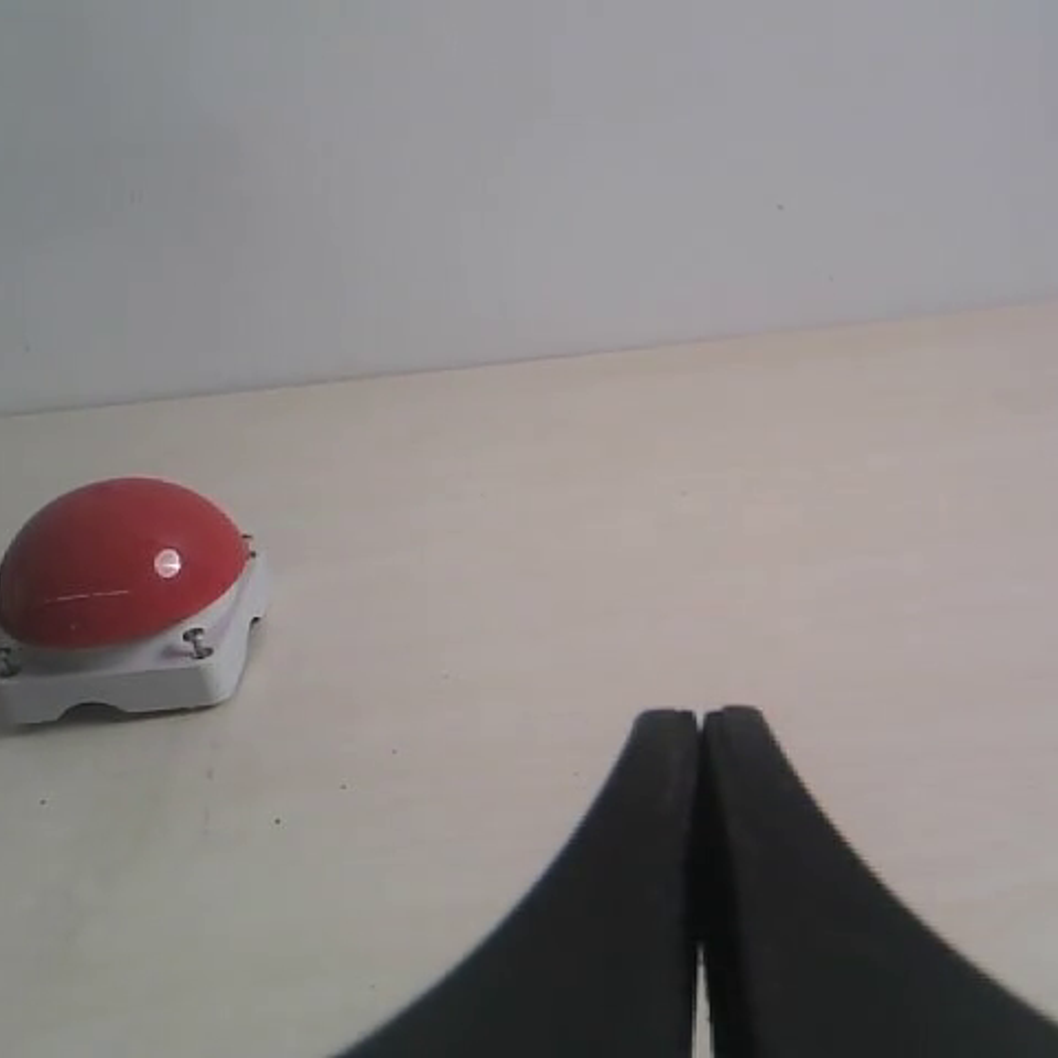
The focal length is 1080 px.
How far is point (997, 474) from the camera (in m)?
0.52
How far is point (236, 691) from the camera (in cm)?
43.3
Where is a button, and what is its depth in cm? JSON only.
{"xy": [111, 560], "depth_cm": 41.0}
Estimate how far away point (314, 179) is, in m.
0.61
